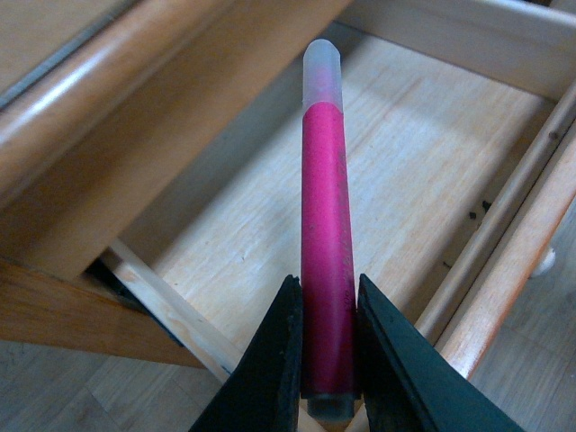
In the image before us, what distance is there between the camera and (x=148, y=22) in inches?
5.42

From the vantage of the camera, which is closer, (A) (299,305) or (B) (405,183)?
(A) (299,305)

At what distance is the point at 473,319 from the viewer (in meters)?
0.150

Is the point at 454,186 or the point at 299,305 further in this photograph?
the point at 454,186

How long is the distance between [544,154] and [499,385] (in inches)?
16.69

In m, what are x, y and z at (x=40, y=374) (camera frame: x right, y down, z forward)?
(-0.439, 0.273, 0.634)

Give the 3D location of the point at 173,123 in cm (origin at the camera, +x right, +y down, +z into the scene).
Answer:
(-6.1, -5.2, 19.2)

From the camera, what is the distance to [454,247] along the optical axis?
0.889ft

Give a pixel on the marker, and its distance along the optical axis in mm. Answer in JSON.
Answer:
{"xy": [324, 235], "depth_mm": 104}

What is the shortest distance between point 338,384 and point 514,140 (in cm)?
30.4

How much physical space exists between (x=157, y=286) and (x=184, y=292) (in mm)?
46

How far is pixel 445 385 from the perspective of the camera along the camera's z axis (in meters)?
0.063

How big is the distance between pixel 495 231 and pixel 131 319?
0.241m

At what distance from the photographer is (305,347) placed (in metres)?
0.087

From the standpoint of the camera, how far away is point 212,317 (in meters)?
0.281

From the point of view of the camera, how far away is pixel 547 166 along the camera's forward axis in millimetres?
200

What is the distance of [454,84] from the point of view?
34.1cm
